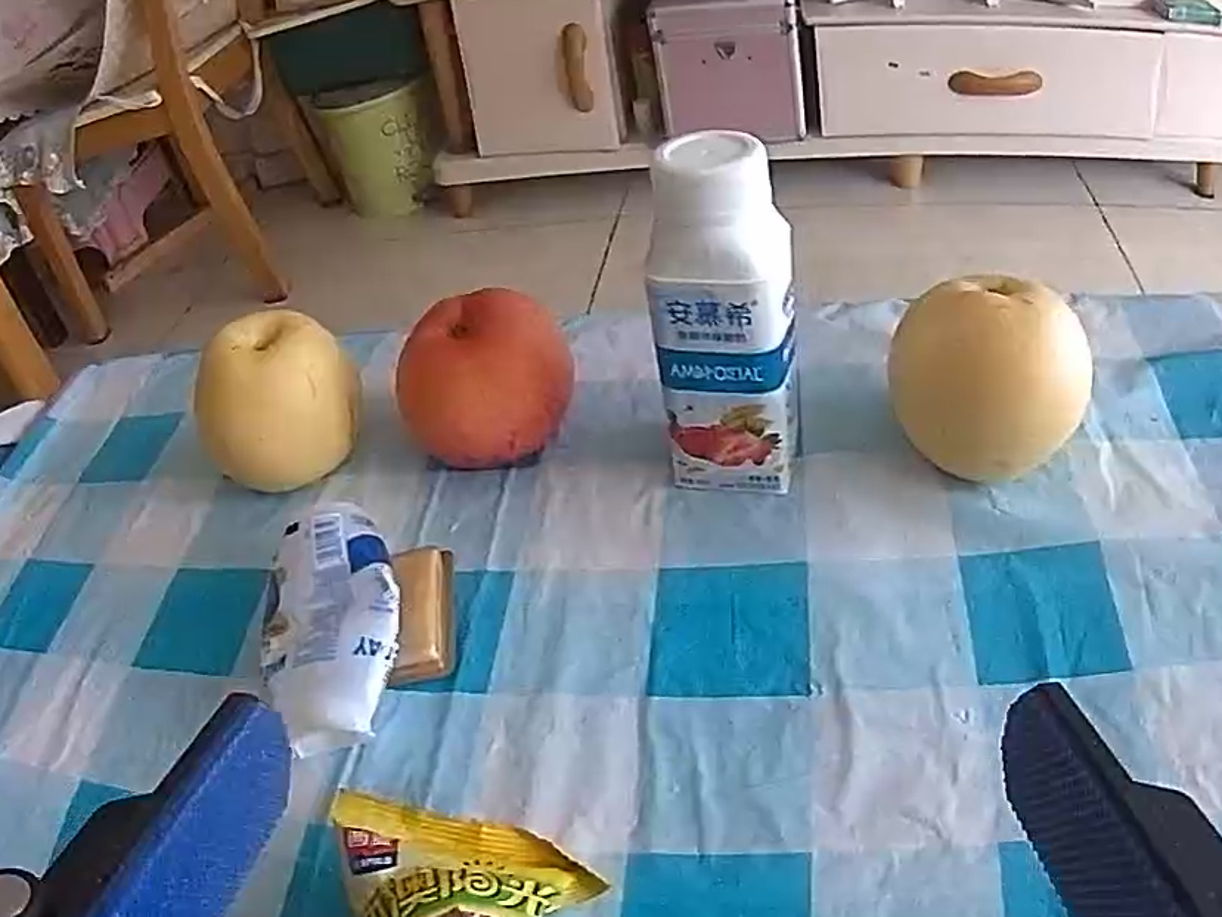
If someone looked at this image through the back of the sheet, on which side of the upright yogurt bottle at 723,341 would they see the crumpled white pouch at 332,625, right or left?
right
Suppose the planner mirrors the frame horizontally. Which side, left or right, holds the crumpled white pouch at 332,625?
right
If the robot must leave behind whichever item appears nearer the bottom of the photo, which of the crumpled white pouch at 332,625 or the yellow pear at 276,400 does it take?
the yellow pear
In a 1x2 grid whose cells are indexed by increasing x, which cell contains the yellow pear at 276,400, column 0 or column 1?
column 0
